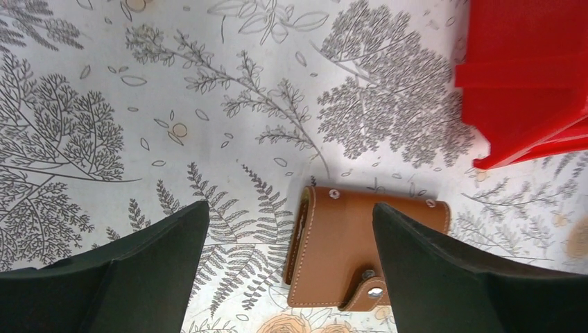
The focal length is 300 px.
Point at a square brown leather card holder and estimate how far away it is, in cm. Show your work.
Pixel: (333, 275)
Edges: (359, 311), (372, 193)
Span in the image = √((372 − 359)² + (311 − 193)²) = 119 px
Physical span ≈ 8.0 cm
Depth = focal length × physical span / span in the image = 300 × 8.0 / 119 = 20.2 cm
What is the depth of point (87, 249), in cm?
16.1
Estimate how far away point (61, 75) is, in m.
0.139
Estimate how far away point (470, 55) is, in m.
0.188
